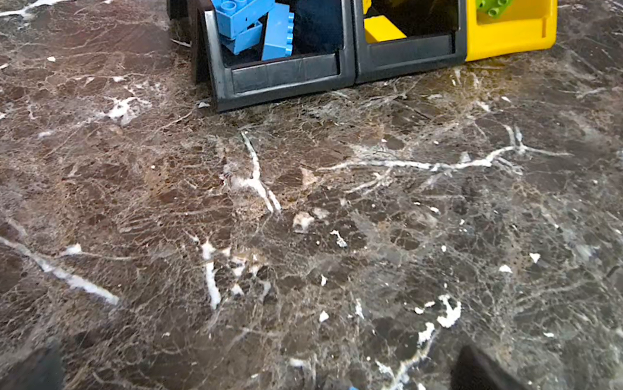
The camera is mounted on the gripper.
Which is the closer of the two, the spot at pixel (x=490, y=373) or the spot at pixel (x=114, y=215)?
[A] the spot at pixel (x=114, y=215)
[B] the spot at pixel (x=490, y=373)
B
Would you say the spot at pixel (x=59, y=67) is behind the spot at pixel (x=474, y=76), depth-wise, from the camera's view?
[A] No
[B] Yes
A
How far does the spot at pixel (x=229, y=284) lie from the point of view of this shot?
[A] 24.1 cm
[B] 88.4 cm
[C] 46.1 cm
A
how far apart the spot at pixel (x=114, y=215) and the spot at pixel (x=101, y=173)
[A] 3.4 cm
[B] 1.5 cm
A
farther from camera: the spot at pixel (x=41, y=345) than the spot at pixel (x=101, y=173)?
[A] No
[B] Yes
A
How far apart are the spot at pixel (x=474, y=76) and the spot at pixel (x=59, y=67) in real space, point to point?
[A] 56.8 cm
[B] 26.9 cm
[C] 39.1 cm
C
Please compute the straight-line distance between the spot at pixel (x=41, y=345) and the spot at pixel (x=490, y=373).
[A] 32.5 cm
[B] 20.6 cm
B
